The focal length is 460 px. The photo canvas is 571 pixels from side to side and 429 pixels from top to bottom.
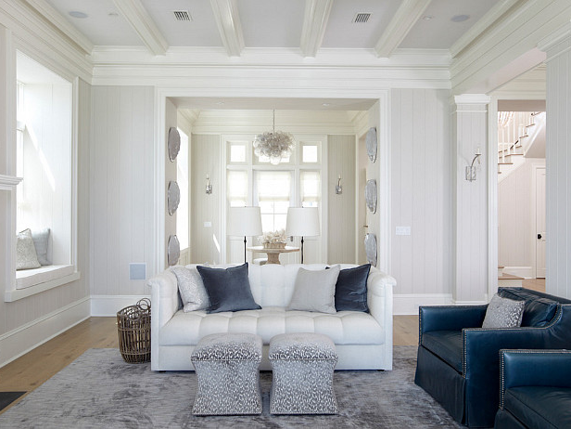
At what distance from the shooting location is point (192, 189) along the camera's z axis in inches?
338

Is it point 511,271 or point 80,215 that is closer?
point 80,215

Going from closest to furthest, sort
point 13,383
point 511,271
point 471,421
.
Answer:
point 471,421 → point 13,383 → point 511,271

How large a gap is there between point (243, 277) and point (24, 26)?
301 cm

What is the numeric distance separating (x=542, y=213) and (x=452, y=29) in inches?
212

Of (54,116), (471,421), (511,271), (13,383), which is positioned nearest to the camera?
(471,421)

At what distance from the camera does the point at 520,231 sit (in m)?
8.89

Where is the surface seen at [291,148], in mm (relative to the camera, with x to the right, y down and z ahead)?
(97, -1075, 7451)

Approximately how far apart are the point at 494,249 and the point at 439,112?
6.01ft

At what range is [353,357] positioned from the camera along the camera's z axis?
3635mm

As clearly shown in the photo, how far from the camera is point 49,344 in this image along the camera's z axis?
4.43 meters

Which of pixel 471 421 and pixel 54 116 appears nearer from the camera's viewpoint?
pixel 471 421

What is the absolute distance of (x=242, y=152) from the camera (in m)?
8.80

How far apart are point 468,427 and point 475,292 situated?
329 cm

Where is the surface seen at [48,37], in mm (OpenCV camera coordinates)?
(-2363, -1762, 4549)

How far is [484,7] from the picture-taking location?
14.7 feet

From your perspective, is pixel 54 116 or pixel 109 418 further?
pixel 54 116

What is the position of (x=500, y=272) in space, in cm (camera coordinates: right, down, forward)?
(342, 92, 737)

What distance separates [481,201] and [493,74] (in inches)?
63.0

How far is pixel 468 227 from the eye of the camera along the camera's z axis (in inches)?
224

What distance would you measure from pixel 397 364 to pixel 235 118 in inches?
236

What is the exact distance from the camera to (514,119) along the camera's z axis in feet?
29.1

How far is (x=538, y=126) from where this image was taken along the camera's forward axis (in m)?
8.27
